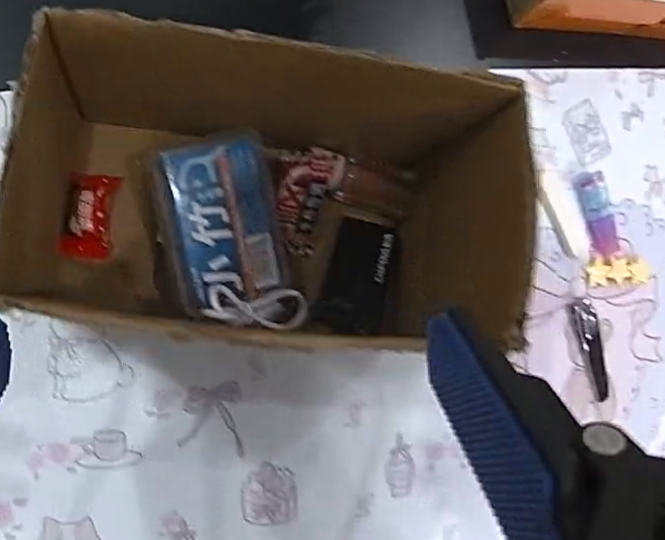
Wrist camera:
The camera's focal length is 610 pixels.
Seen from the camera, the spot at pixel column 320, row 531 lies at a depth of 0.340 meters.
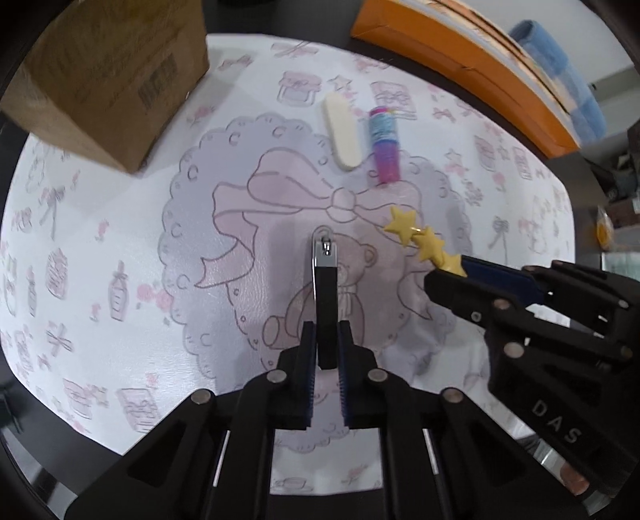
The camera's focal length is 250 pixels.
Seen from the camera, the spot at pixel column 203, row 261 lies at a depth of 0.136 meters.
